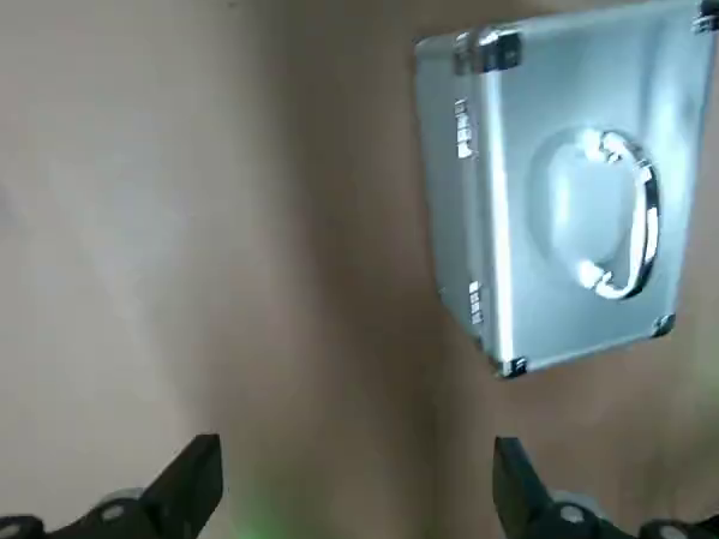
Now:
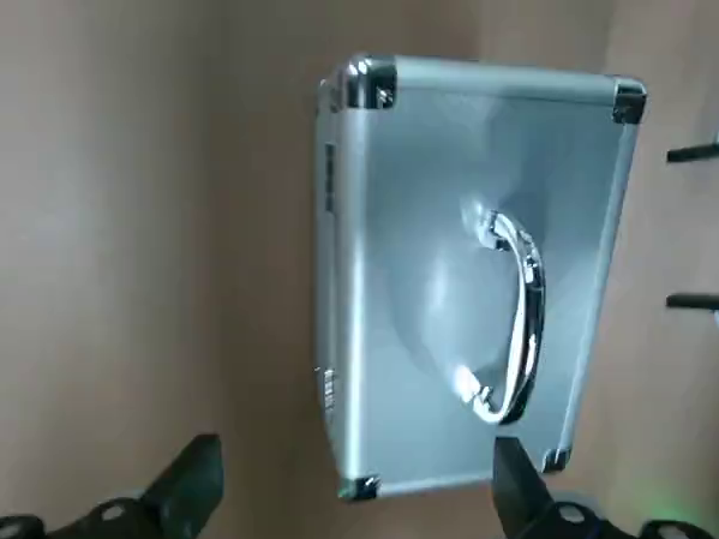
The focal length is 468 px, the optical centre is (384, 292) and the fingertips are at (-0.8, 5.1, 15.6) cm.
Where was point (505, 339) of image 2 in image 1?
[618, 231]
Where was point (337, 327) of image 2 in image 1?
[482, 247]
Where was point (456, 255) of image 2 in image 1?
[574, 172]
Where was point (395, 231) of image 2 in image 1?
[526, 162]
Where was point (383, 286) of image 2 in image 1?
[520, 207]
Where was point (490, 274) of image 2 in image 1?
[601, 182]
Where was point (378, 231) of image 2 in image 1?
[513, 164]
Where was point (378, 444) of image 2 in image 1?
[525, 332]
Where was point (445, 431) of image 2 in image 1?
[575, 313]
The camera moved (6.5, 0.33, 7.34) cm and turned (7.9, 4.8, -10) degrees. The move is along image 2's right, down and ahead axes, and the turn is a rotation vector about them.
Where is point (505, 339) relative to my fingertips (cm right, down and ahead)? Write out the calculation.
In image 1: (618, 231)
Lens distortion: small
With the camera's turn undone = (618, 231) rotated by (-7.9, -4.8, 10) degrees = (572, 333)
Disparity in x = 572 - 505 = 67 px
Pixels from centre = 572 - 384 = 188 px
Depth = (focal length · move right - pixels from centre · move ahead) / disparity = (468 · 6.5 - 188 · 7.34) / 67 = (3042 - 1379.92) / 67 = 1662.08 / 67 = 24.8 cm
Right of the camera = (x - centre x) · depth / focal length = (505 - 384) · 24.8 / 468 = 6.4 cm
Down from the camera = (y - centre y) · depth / focal length = (339 - 292) · 24.8 / 468 = 2.5 cm
From the fingertips = (right, down, depth) - fingertips = (6.4, 2.5, 24.8) - (-0.8, 5.1, 15.6) = (7.2, -2.6, 9.2) cm
Between the fingers? no
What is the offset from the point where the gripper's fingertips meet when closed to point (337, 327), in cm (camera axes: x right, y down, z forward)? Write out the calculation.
In image 1: (482, 247)
Lens distortion: small
With the camera's turn undone = (482, 247) rotated by (-7.9, -4.8, 10) degrees = (442, 326)
Disparity in x = 442 - 337 = 105 px
Pixels from centre = 442 - 384 = 58 px
Depth = (focal length · move right - pixels from centre · move ahead) / disparity = (468 · 6.5 - 58 · 7.34) / 105 = (3042 - 425.72) / 105 = 2616.28 / 105 = 24.9 cm
Right of the camera = (x - centre x) · depth / focal length = (337 - 384) · 24.9 / 468 = -2.5 cm
Down from the camera = (y - centre y) · depth / focal length = (327 - 292) · 24.9 / 468 = 1.9 cm
From the fingertips = (right, down, depth) - fingertips = (-2.5, 1.9, 24.9) - (-0.8, 5.1, 15.6) = (-1.7, -3.2, 9.3) cm
Between the fingers? no
